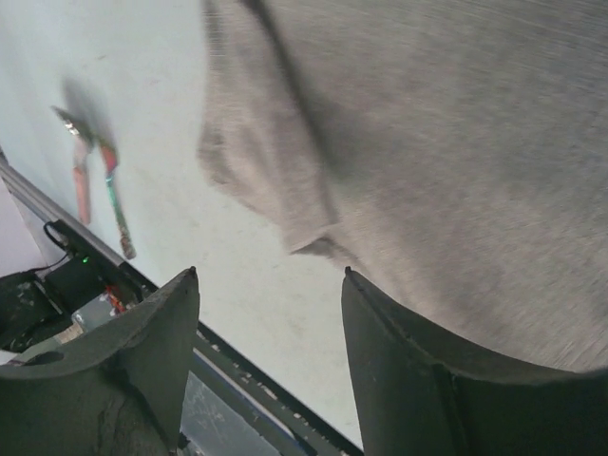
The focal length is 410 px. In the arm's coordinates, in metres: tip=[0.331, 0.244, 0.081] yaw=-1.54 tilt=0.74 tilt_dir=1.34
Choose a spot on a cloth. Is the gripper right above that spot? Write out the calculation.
Cloth: pixel (440, 132)
Going straight down, the gripper lands at: (369, 191)
Error right in the picture ≈ 0.023 m
Error up in the picture ≈ 0.038 m
Picture right, in the arm's axes = (cos(yaw), sin(yaw)) = (cos(-1.54), sin(-1.54)) = (0.031, -1.000)
Picture up, in the arm's axes = (-sin(yaw), cos(yaw)) = (1.000, 0.031)
Move = error right × picture right + error up × picture up = 0.023 × (0.031, -1.000) + 0.038 × (1.000, 0.031) = (0.039, -0.022) m
Target = tip + move = (0.331, 0.244) + (0.039, -0.022) = (0.370, 0.222) m
Length of the move = √(0.039² + (-0.022)²) = 0.045 m
Lined up (within 0.02 m)? 0.045 ≥ 0.02, so no
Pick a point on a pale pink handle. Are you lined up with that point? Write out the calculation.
Pale pink handle: pixel (82, 180)
Going straight down, the gripper lands at: (369, 191)
Error right in the picture ≈ -0.317 m
Error up in the picture ≈ -0.133 m, after correcting for the viewing angle (in raw pixels, the point is above the landing spot)
Picture right, in the arm's axes = (cos(yaw), sin(yaw)) = (cos(-1.54), sin(-1.54)) = (0.031, -1.000)
Picture up, in the arm's axes = (-sin(yaw), cos(yaw)) = (1.000, 0.031)
Move = error right × picture right + error up × picture up = -0.317 × (0.031, -1.000) + (-0.133) × (1.000, 0.031) = (-0.143, 0.313) m
Target = tip + move = (0.331, 0.244) + (-0.143, 0.313) = (0.188, 0.557) m
Length of the move = √((-0.143)² + 0.313²) = 0.344 m
Lined up (within 0.02 m)? 0.344 ≥ 0.02, so no
